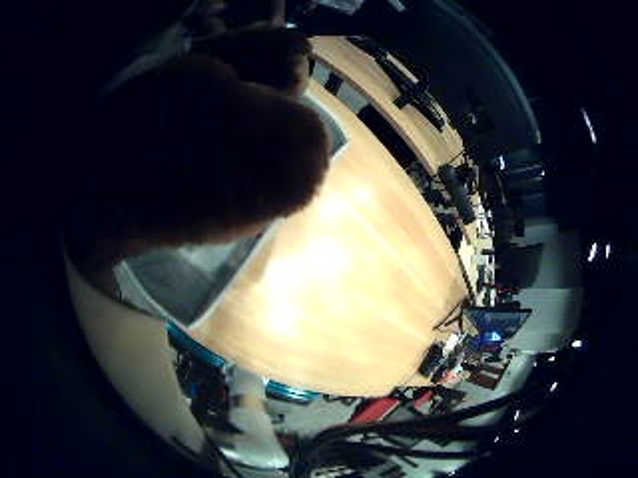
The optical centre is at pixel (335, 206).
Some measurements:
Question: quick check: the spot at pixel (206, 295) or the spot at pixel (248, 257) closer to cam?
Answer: spot at pixel (248, 257)

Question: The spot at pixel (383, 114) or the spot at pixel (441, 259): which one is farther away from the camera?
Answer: spot at pixel (441, 259)

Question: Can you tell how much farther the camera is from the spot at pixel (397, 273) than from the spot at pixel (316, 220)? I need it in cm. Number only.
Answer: 8.2

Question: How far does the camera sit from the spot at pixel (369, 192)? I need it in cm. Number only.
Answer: 41.2

